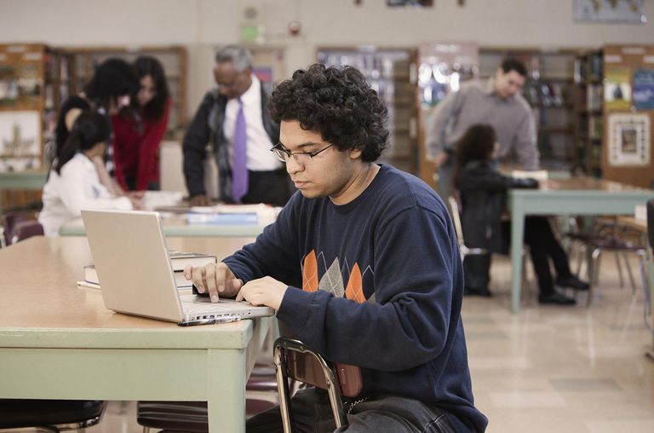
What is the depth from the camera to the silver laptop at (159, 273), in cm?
167.0
